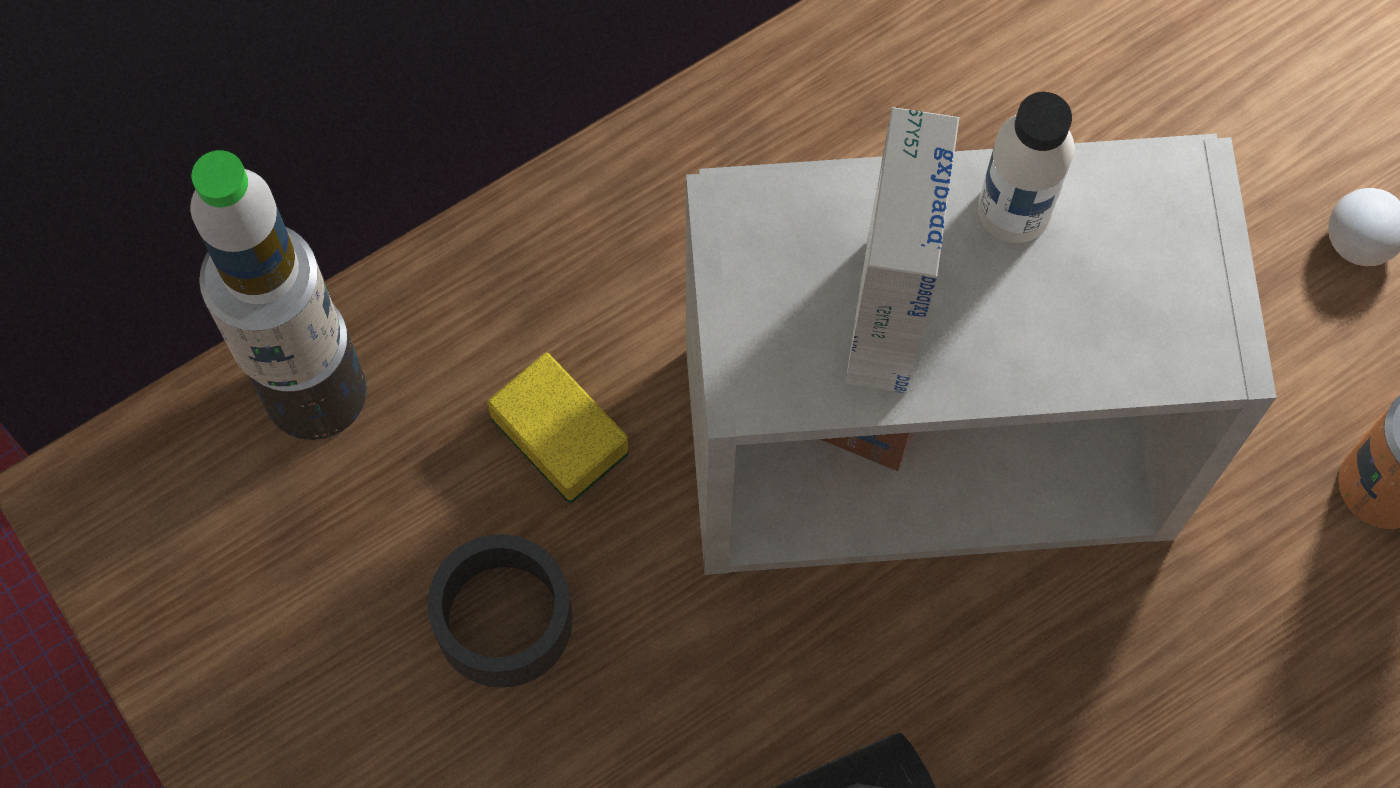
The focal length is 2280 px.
**How far into the scene is the spot at 797,284, counting from the camera?**
Approximately 1.35 m

**Distance between the sponge located at 558,427 and the ball located at 1366,227 please**
Approximately 0.59 m

**how far away is the box located at 902,248 from the camera in this shot**
Approximately 1.17 m

**what depth is the ball located at 1366,227 at**
Approximately 1.63 m

**Depth reading at the sponge located at 558,427?**
Approximately 1.59 m

**the depth at the bottle located at 1027,169?**
Approximately 1.28 m

